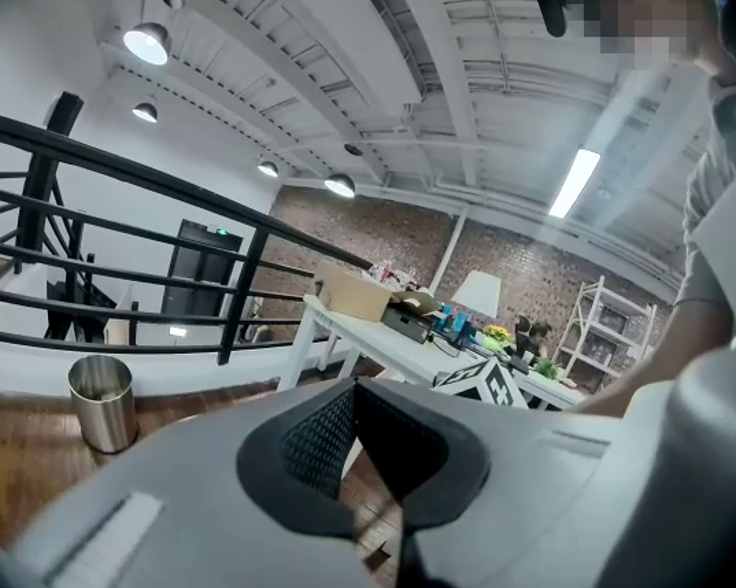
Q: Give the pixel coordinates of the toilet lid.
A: Not visible
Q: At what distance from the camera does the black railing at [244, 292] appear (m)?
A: 0.98 m
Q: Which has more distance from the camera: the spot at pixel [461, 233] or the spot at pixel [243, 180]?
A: The spot at pixel [243, 180]
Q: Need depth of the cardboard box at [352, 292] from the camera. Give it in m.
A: 0.70 m
